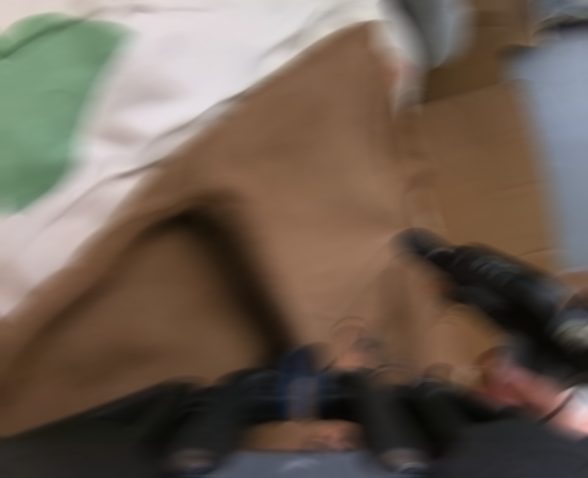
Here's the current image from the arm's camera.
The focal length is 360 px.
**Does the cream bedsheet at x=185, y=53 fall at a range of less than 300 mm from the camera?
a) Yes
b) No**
a

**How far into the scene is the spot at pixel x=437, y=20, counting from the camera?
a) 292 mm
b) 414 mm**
a

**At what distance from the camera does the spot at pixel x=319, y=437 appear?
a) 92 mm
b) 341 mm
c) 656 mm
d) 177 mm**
d

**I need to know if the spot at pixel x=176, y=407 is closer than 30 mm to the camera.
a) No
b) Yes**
a

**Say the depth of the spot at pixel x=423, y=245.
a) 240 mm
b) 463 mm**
a

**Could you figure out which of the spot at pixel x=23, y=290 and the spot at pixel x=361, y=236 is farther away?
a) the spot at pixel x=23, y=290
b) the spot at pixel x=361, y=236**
b

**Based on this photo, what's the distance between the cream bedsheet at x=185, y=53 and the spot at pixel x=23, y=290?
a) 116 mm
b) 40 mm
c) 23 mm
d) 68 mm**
a

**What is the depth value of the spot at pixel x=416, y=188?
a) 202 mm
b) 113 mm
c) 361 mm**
c

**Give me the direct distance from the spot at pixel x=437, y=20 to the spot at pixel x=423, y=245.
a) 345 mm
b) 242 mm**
b

